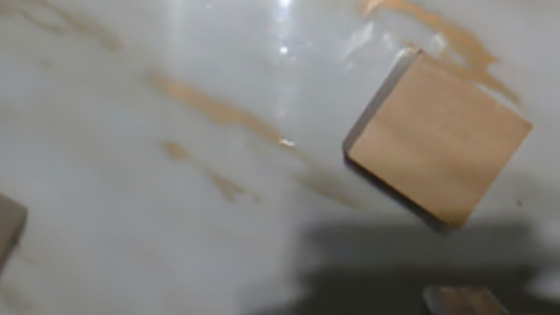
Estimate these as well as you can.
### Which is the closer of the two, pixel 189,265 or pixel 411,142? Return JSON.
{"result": "pixel 411,142"}

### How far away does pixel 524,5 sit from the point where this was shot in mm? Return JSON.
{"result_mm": 375}

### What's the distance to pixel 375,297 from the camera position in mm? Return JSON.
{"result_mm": 388}

